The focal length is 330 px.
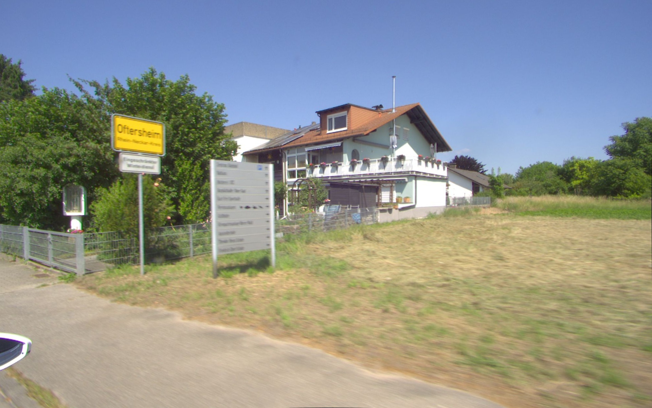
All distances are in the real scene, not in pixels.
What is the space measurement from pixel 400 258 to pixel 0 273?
10.0m

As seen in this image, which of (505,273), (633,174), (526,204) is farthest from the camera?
(633,174)

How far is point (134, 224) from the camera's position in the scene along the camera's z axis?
26.1 feet

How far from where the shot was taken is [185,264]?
8.31 m

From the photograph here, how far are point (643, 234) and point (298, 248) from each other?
14195 millimetres

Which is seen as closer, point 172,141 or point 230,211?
point 230,211

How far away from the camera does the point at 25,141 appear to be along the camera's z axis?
951cm

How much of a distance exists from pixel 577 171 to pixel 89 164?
67195mm

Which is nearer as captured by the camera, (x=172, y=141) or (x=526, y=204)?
(x=172, y=141)

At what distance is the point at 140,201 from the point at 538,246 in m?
11.8

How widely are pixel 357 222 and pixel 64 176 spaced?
1114 cm

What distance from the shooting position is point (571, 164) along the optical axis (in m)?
59.4

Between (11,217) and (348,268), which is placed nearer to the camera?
(348,268)

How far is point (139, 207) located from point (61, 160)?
4236 millimetres

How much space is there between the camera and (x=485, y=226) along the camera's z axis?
16.8 m

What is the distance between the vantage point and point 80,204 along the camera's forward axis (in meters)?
10.6

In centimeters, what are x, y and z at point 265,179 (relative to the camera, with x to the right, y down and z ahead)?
(-132, -64, 717)

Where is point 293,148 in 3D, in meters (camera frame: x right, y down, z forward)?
(-2.88, -5.16, 28.81)

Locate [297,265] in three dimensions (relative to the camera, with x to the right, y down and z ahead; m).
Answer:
(-0.73, 1.35, 8.45)

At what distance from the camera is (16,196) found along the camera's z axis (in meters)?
9.58

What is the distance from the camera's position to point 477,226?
16.7 meters

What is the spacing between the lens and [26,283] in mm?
6876

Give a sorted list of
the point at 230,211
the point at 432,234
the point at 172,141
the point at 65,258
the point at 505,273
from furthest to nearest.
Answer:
the point at 432,234 → the point at 172,141 → the point at 65,258 → the point at 505,273 → the point at 230,211
